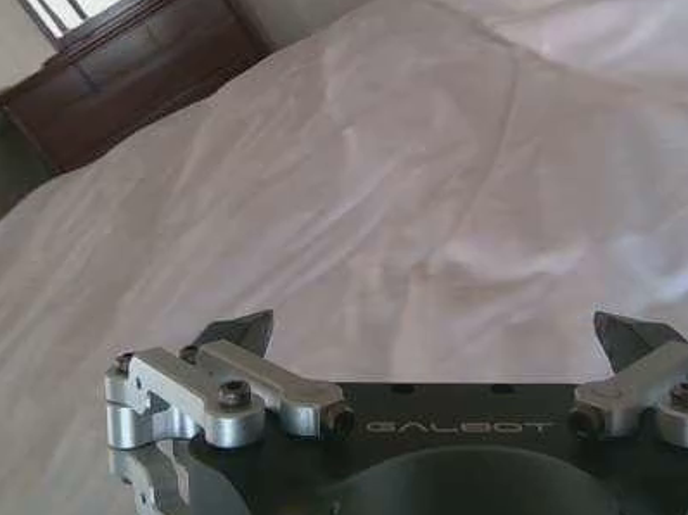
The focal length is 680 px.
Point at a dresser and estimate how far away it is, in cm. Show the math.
Position in the image: (187, 38)
Edge pixels: (28, 140), (238, 6)
Apparent size = sqrt((238 - 28)^2 + (140 - 6)^2) = 249 px
Actual size ≈ 113.2 cm
Depth = focal length * actual size / apparent size = 680 * 113.2 / 249 = 309.1 cm
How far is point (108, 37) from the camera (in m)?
2.966
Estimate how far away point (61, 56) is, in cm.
297.7
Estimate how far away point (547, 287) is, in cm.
40.6
